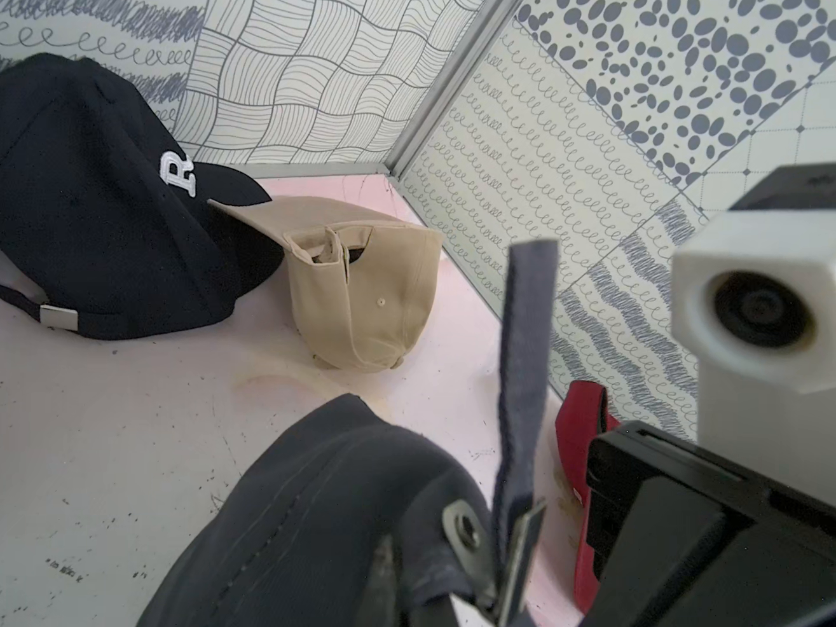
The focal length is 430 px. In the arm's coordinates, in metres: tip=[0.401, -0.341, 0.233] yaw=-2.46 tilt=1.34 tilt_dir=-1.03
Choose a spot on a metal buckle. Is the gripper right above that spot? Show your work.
Metal buckle: pixel (521, 565)
Going straight down, the gripper lands at: (404, 558)
Offset right in the picture ≈ 0.009 m
Offset up in the picture ≈ -0.008 m
Picture right, in the arm's axes = (cos(yaw), sin(yaw)) = (cos(-2.46), sin(-2.46)) = (-0.777, -0.630)
Picture up, in the arm's axes = (-sin(yaw), cos(yaw)) = (0.630, -0.777)
Move = offset right × picture right + offset up × picture up = 0.009 × (-0.777, -0.630) + (-0.008) × (0.630, -0.777) = (-0.012, 0.001) m
New position = tip + move = (0.401, -0.341) + (-0.012, 0.001) = (0.389, -0.340) m
Distance to move = √((-0.012)² + 0.001²) = 0.012 m
Lined up (within 0.02 m)? 0.012 < 0.02, so yes
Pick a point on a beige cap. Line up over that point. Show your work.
Beige cap: pixel (363, 296)
Going straight down, the gripper lands at: (404, 558)
Offset right in the picture ≈ 0.060 m, ignoring height (the point only appears left of the landing spot because of the viewpoint)
Offset up in the picture ≈ 0.302 m
Picture right, in the arm's axes = (cos(yaw), sin(yaw)) = (cos(-2.46), sin(-2.46)) = (-0.777, -0.630)
Picture up, in the arm's axes = (-sin(yaw), cos(yaw)) = (0.630, -0.777)
Move = offset right × picture right + offset up × picture up = 0.060 × (-0.777, -0.630) + 0.302 × (0.630, -0.777) = (0.144, -0.272) m
New position = tip + move = (0.401, -0.341) + (0.144, -0.272) = (0.545, -0.613) m
Distance to move = √(0.144² + (-0.272)²) = 0.308 m
Lined up before the move (within 0.02 m)? 0.308 ≥ 0.02, so no
